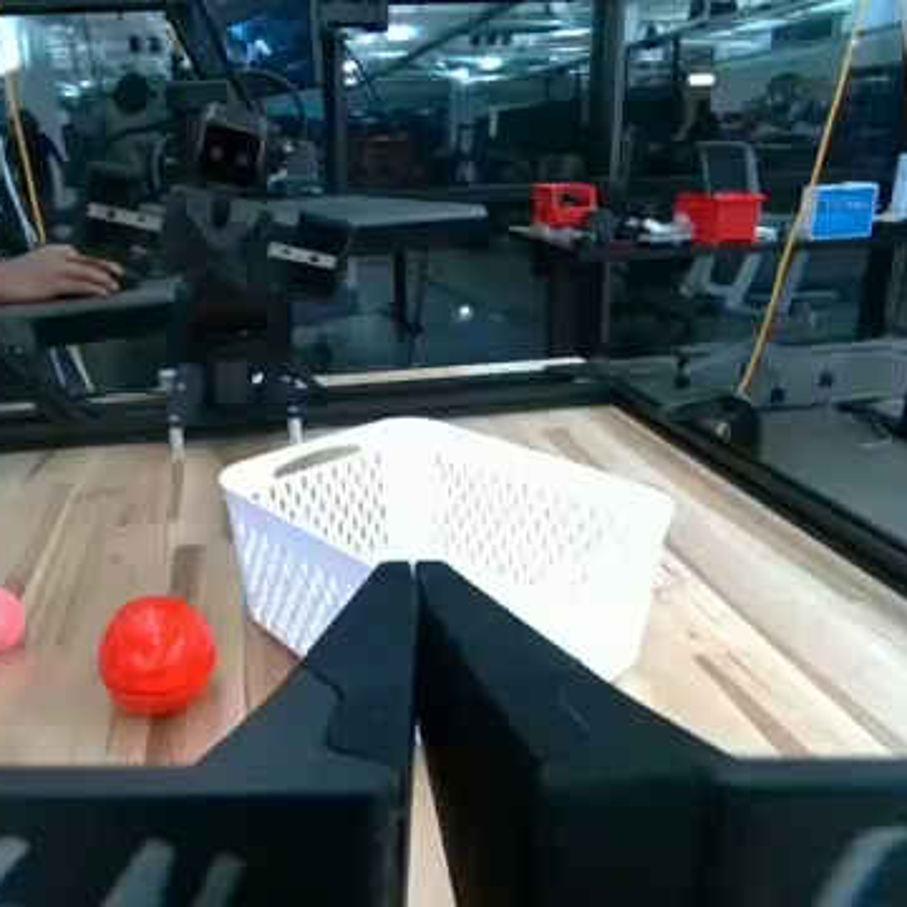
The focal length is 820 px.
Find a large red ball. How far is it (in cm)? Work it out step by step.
Pixel: (157, 653)
Edge pixels: (99, 656), (215, 656)
Span in pixels = 215 - 99 = 116 px
Real span ≈ 5.2 cm
Distance = focal length × real span / span in pixels = 820 × 5.2 / 116 = 36.8 cm
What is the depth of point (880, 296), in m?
3.646
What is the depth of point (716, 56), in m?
3.116
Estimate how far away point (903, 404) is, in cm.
308.7
